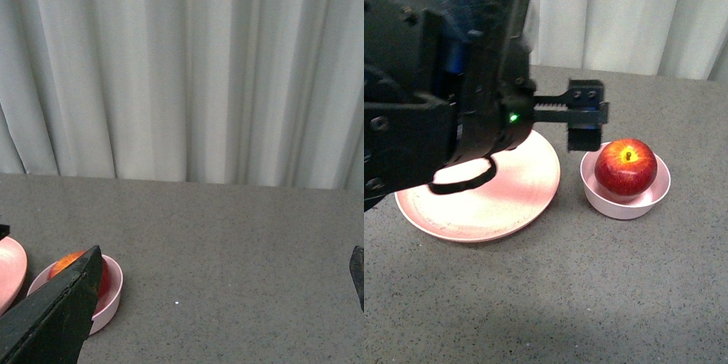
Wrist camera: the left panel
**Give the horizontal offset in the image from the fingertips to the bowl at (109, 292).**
Left 129 mm

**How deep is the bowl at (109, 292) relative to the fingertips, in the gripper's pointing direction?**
211 mm

